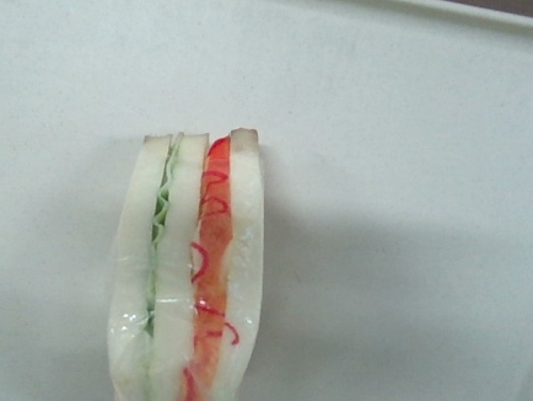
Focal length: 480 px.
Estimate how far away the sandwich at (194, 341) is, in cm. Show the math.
Actual size ~ 4.1 cm
Edges: (107, 334), (253, 347)
Size in the image = sqrt((253 - 107)**2 + (347 - 334)**2) = 147 px
Distance = focal length * actual size / size in the image = 480 * 4.1 / 147 = 13.4 cm
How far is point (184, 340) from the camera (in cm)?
13.0
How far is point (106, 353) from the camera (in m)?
0.246
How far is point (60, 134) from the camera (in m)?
0.215
